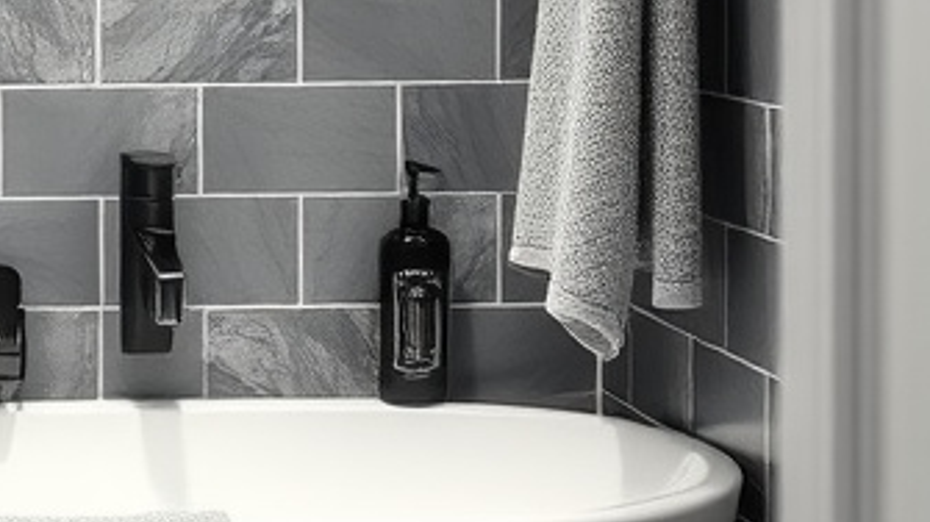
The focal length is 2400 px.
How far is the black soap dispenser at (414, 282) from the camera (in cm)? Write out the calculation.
Edges: (413, 159), (413, 406)
Actual span ≈ 35.5 cm
Apparent span = 406 − 159 = 247 px
Distance = focal length × actual span ÷ apparent span = 2400 × 35.5 ÷ 247 = 344.9 cm
